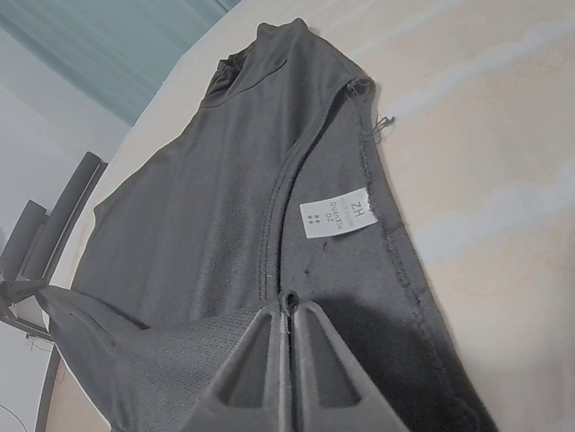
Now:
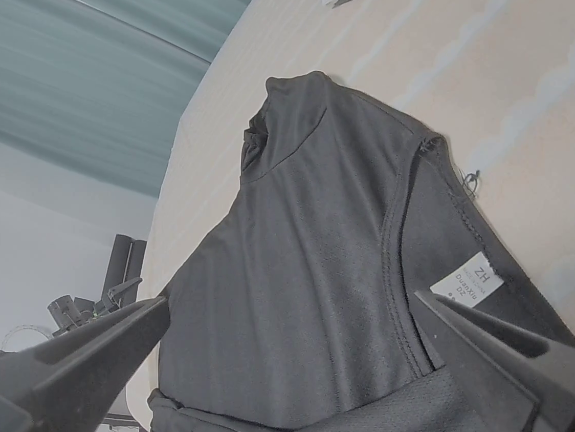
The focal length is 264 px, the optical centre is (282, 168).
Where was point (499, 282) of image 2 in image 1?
[371, 220]
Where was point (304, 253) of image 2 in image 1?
[220, 169]
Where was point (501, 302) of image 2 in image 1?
[366, 239]
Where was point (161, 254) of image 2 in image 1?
[117, 171]
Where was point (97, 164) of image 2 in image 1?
[89, 77]
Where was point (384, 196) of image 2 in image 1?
[303, 126]
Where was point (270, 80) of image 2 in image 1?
[262, 25]
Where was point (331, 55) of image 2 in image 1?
[320, 12]
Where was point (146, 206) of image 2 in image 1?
[120, 130]
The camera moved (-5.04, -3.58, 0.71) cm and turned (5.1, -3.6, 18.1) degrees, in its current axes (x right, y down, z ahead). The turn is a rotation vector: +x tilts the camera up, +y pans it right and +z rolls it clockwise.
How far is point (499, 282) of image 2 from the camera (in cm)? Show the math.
In image 1: (371, 220)
Lens distortion: too large to triangulate
Depth by eye ~ 9.8 cm
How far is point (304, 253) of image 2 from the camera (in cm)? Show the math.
In image 1: (220, 169)
Lens distortion: small
Corrected for the turn = (220, 169) rotated by (-5.1, 3.6, -18.1) degrees = (244, 209)
Parallax in x = 244 - 304 = -60 px
Pixels from centre = 244 - 282 = -38 px
Depth = (focal length * move right - pixels from centre * move ahead) / parallax = (264 * (-5.04) - (-38) * 0.71) / (-60) = (-1330.56 - (-26.98)) / (-60) = -1303.58 / (-60) = 21.7 cm
